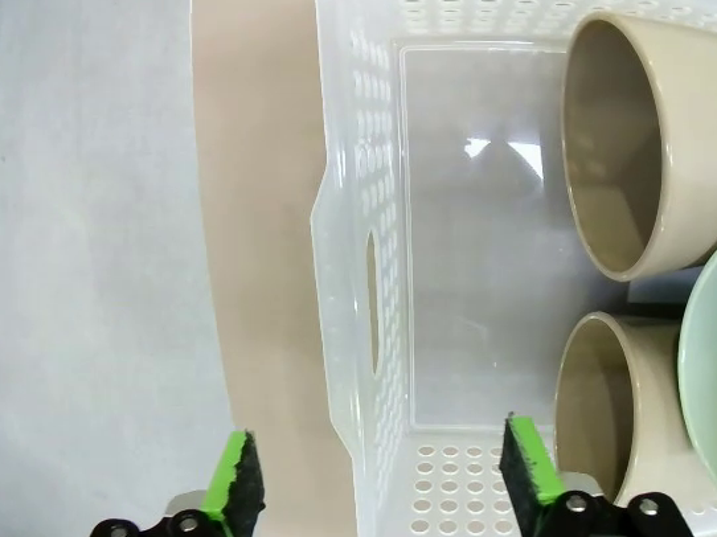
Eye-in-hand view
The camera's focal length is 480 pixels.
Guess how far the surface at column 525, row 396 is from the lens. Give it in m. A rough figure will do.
0.22 m
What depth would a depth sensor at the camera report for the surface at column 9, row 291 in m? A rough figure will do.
1.33 m
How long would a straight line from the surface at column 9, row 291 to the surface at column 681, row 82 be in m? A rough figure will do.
1.77 m
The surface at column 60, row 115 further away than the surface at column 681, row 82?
yes
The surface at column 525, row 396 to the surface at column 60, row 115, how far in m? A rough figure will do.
1.35 m
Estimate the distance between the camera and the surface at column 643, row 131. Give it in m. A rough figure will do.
0.15 m
